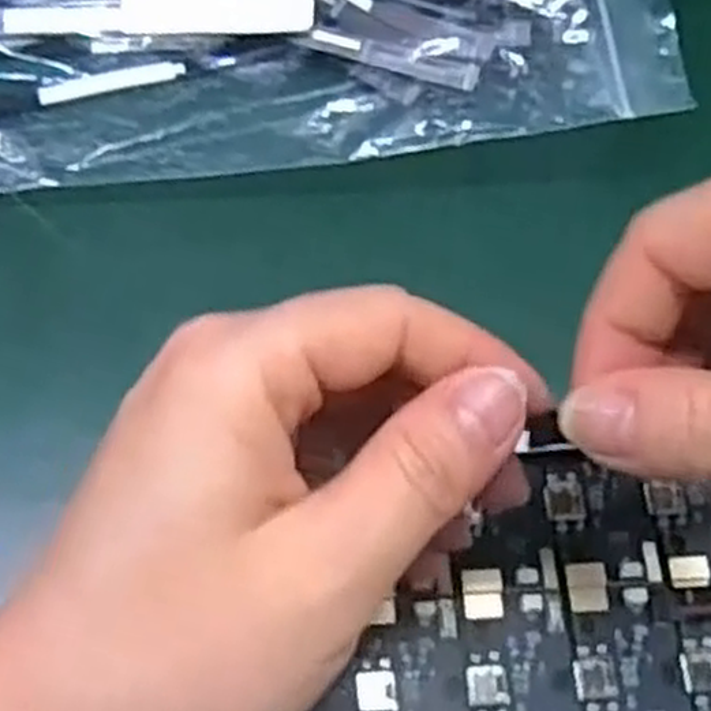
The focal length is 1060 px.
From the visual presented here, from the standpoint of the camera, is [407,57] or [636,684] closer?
[636,684]

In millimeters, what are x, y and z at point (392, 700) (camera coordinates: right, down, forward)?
(7, 68, 216)

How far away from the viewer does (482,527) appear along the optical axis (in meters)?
0.231

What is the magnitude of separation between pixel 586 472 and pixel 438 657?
52 millimetres

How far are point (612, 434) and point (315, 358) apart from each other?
0.158 feet

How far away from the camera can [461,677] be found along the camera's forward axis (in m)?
0.220

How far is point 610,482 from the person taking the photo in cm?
23.8

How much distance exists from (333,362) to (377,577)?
32 mm

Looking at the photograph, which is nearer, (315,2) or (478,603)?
(478,603)

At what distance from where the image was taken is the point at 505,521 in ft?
0.762

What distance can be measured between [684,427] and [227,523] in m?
0.069

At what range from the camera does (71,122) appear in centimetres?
25.9

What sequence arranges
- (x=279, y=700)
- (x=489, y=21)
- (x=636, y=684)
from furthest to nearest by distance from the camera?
(x=489, y=21)
(x=636, y=684)
(x=279, y=700)

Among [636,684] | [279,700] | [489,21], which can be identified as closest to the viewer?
[279,700]

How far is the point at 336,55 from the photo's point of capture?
0.265 m

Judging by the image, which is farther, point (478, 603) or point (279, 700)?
point (478, 603)

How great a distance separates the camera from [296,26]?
0.268 m

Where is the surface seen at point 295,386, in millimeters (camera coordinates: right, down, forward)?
(-9, 4, 159)

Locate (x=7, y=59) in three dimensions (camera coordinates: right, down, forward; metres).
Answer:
(-0.088, -0.075, 0.260)

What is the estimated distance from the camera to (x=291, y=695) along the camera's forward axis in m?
0.153

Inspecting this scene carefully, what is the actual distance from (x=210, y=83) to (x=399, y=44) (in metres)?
0.049

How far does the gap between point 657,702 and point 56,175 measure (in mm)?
174

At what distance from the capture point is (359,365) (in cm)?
16.5
